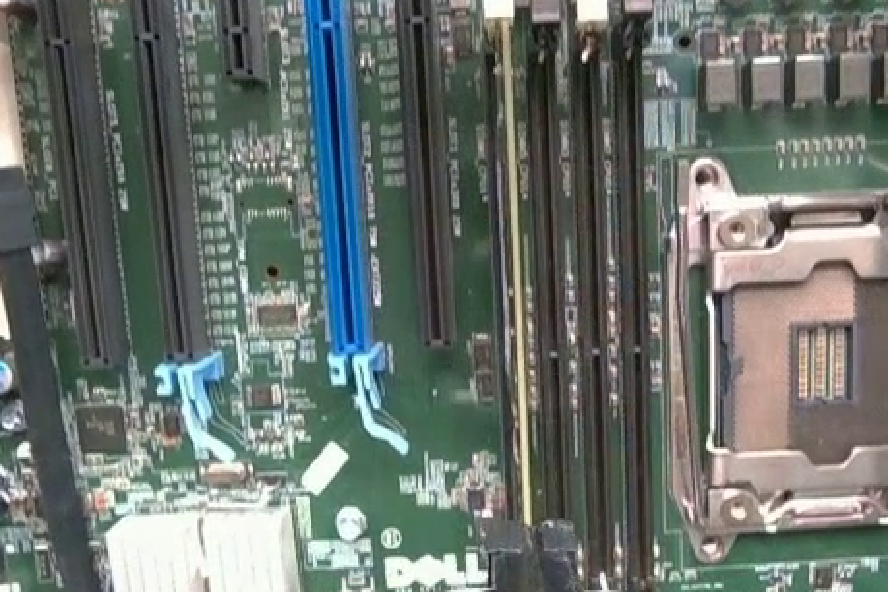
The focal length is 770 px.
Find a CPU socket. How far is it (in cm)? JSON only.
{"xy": [819, 333], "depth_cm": 18.9}
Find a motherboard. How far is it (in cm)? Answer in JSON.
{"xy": [478, 175], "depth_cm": 18.6}
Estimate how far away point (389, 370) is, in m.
0.192
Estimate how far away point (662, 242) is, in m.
0.187
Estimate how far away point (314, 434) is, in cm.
19.4
